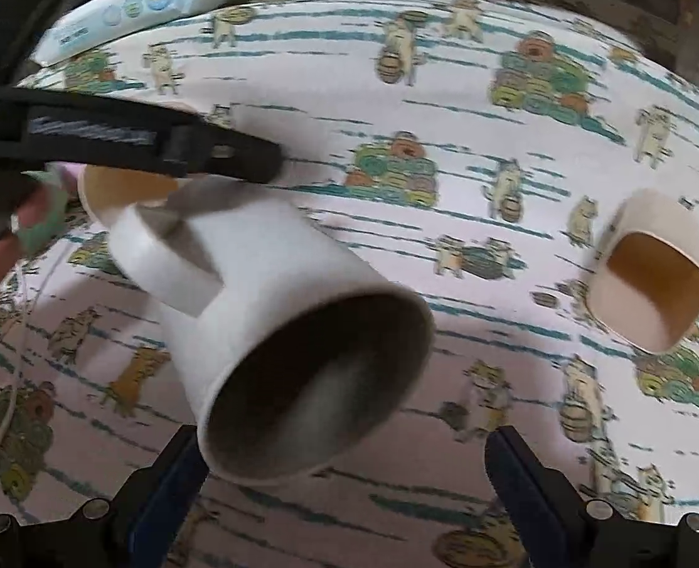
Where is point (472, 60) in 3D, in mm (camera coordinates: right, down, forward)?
(82, -154, 221)

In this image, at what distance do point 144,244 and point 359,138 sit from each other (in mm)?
229

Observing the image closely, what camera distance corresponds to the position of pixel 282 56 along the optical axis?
0.247 metres

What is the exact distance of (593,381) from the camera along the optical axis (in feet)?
0.538

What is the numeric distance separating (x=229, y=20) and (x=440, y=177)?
0.678 feet

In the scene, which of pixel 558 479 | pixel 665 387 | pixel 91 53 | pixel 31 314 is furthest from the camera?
pixel 91 53

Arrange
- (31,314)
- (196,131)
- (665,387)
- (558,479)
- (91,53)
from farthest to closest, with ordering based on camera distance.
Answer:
(91,53)
(31,314)
(665,387)
(196,131)
(558,479)

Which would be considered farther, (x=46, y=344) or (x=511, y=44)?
(x=511, y=44)

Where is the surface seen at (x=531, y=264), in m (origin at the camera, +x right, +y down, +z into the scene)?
(0.120, -0.015, 0.235)

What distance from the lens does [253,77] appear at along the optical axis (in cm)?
26.1

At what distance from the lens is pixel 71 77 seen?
0.271m

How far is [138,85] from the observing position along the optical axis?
0.918ft

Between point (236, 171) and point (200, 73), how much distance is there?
0.644 ft

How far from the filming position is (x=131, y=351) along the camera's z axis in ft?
0.586

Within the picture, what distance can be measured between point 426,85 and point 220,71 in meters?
0.159

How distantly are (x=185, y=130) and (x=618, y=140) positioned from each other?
28.5 cm

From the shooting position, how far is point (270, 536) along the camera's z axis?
114 mm

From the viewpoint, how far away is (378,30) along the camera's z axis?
22.2 cm

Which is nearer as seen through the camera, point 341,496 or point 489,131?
point 341,496

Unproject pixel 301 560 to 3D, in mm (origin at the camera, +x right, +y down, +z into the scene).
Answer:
(-17, 95, 107)

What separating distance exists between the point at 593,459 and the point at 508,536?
56mm

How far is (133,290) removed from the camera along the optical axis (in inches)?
8.48

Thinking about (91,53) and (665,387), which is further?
(91,53)
